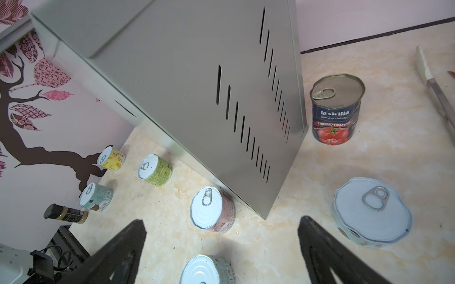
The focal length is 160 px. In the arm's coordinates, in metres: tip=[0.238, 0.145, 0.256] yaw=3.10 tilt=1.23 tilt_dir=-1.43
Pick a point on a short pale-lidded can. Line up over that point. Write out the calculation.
Short pale-lidded can: at (212, 208)
Where the gripper would land: (286, 261)
Error right in the image ≈ -0.105 m
Error up in the image ≈ 0.076 m
Image right, in the arm's axes = (cos(yaw), sin(yaw)) = (cos(3.10), sin(3.10)) = (-0.999, 0.042)
Image up, in the arm's axes = (-sin(yaw), cos(yaw)) = (-0.042, -0.999)
Move = error right × image right + error up × image up = -0.105 × (-0.999, 0.042) + 0.076 × (-0.042, -0.999) = (0.102, -0.080) m
New position = tip + move = (0.238, 0.145) + (0.102, -0.080) = (0.340, 0.065) m
Distance to move = √(0.102² + (-0.080)²) = 0.130 m
Already lined up (within 0.02 m)? 0.130 ≥ 0.02, so no
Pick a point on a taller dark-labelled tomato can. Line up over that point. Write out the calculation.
Taller dark-labelled tomato can: at (337, 93)
Where the gripper would land: (286, 261)
Error right in the image ≈ 0.151 m
Error up in the image ≈ 0.194 m
Image right, in the arm's axes = (cos(yaw), sin(yaw)) = (cos(3.10), sin(3.10)) = (-0.999, 0.042)
Image up, in the arm's axes = (-sin(yaw), cos(yaw)) = (-0.042, -0.999)
Move = error right × image right + error up × image up = 0.151 × (-0.999, 0.042) + 0.194 × (-0.042, -0.999) = (-0.159, -0.187) m
New position = tip + move = (0.238, 0.145) + (-0.159, -0.187) = (0.079, -0.042) m
Distance to move = √((-0.159)² + (-0.187)²) = 0.245 m
Already lined up (within 0.02 m)? 0.245 ≥ 0.02, so no
